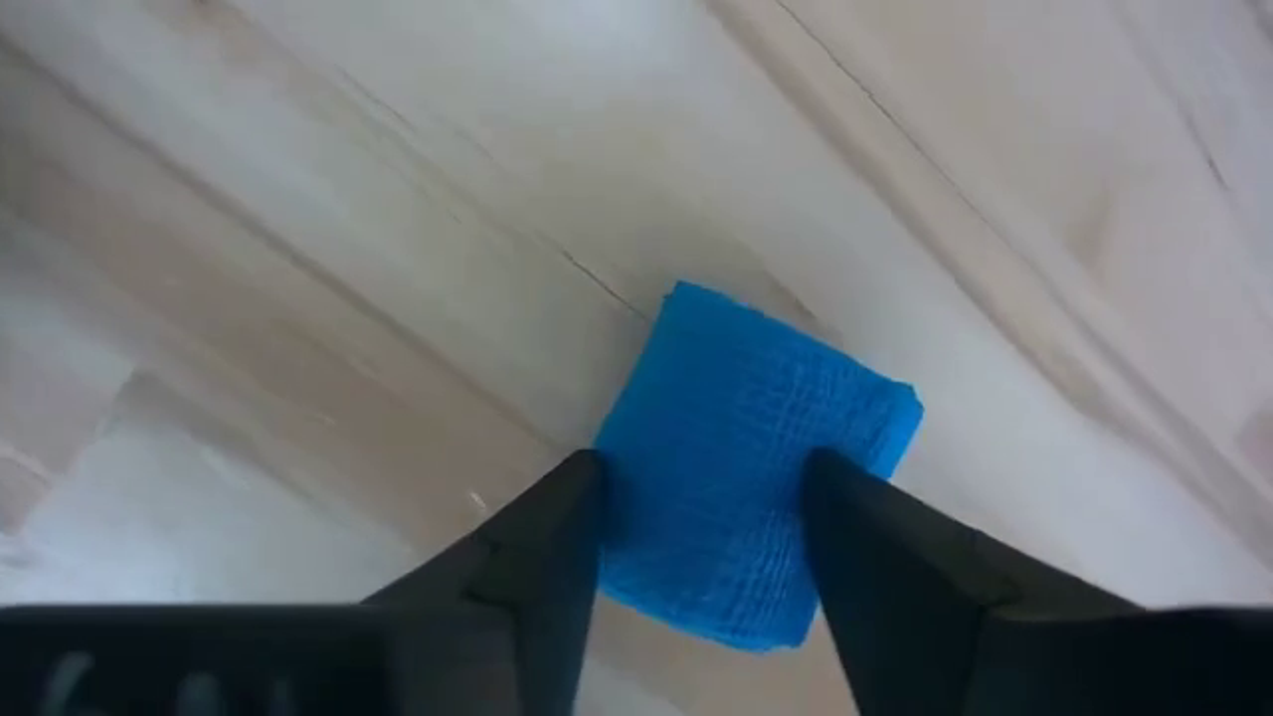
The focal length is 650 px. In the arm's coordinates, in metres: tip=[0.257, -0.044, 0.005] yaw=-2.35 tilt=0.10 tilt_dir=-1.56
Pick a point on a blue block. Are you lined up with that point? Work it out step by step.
Blue block: pixel (766, 448)
Where the gripper would land: (700, 470)
Offset right in the image ≈ 0.009 m
Offset up in the image ≈ 0.006 m
Image right, in the arm's axes = (cos(yaw), sin(yaw)) = (cos(-2.35), sin(-2.35)) = (-0.703, -0.711)
Image up, in the arm's axes = (-sin(yaw), cos(yaw)) = (0.711, -0.703)
Move = offset right × image right + offset up × image up = 0.009 × (-0.703, -0.711) + 0.006 × (0.711, -0.703) = (-0.002, -0.011) m
Target = tip + move = (0.257, -0.044) + (-0.002, -0.011) = (0.255, -0.055) m
Distance to move = √((-0.002)² + (-0.011)²) = 0.011 m
Lined up (within 0.02 m)? 0.011 < 0.02, so yes
